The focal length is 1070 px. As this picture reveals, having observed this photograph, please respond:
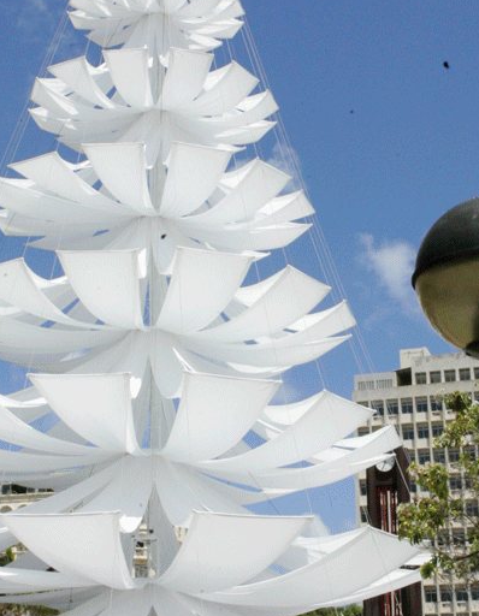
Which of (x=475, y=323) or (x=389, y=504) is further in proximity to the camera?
(x=389, y=504)

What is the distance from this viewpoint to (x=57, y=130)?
20.8 m

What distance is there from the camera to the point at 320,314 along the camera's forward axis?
1878cm

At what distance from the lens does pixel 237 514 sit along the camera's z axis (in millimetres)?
13053

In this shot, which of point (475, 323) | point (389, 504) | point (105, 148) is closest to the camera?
point (475, 323)

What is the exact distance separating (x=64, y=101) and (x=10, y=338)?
5203 mm

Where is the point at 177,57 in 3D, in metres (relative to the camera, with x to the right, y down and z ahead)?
(-1.07, -4.32, 18.45)

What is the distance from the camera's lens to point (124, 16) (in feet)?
70.3

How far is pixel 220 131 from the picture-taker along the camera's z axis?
66.8ft

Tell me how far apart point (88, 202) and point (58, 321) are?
2195mm

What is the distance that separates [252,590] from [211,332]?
170 inches

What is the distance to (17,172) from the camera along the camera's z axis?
18.3 m

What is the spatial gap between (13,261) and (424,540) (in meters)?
9.14

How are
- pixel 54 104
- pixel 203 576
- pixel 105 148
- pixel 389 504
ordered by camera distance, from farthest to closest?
pixel 389 504, pixel 54 104, pixel 105 148, pixel 203 576

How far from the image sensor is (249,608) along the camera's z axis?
16.0 m

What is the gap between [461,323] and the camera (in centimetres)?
434

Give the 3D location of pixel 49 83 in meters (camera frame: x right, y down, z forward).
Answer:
(-3.69, -4.37, 20.77)

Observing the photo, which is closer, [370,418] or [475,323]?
[475,323]

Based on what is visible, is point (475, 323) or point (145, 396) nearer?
point (475, 323)

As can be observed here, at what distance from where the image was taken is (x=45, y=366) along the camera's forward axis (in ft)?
61.3

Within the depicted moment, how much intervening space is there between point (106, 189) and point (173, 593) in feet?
22.6

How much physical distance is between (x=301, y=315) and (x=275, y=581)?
4.88 meters

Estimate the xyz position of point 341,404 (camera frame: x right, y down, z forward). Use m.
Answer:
(1.53, 1.46, 16.13)
